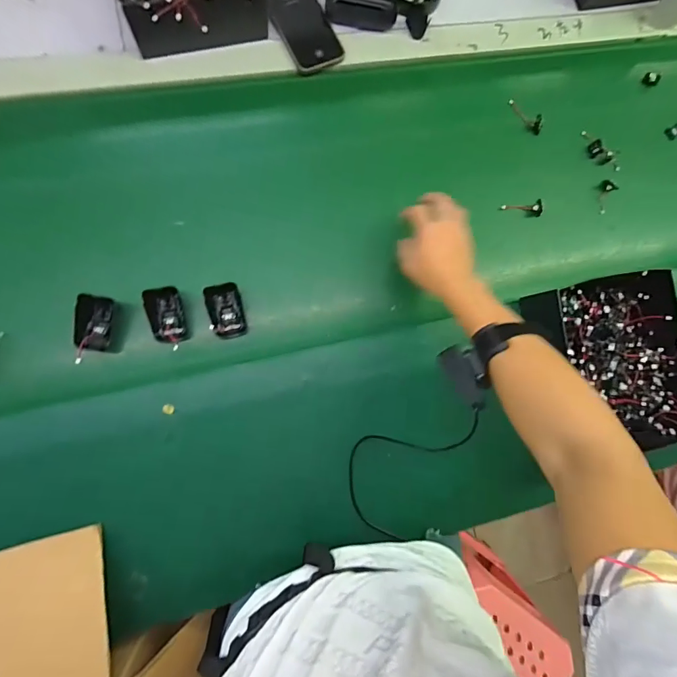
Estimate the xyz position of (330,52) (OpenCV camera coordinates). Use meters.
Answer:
(-0.012, -0.422, 0.610)

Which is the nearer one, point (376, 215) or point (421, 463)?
point (421, 463)

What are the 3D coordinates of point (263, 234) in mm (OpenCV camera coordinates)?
(-153, -213, 858)

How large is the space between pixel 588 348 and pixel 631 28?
0.604m

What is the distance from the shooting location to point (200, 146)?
736 millimetres

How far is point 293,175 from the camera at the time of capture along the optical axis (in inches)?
32.76

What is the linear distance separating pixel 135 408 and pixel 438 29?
0.777 meters

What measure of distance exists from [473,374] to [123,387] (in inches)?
20.97

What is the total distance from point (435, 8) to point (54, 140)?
0.624 meters

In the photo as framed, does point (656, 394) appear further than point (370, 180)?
No

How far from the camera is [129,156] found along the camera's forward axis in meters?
0.690

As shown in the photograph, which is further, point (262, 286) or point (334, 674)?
point (262, 286)

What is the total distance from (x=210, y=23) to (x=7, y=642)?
0.814m

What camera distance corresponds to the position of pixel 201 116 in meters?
0.710

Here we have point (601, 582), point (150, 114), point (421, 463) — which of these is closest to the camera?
point (601, 582)

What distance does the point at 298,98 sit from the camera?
0.767 m

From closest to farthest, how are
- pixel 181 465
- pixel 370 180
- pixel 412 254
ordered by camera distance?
1. pixel 412 254
2. pixel 181 465
3. pixel 370 180

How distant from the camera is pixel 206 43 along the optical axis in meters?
0.541

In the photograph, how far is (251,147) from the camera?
2.561ft

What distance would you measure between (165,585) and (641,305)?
87.0cm

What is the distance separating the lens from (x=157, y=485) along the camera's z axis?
28.57 inches

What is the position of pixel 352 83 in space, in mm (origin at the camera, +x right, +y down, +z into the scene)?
(27, -478, 775)

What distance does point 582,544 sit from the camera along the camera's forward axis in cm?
28.7
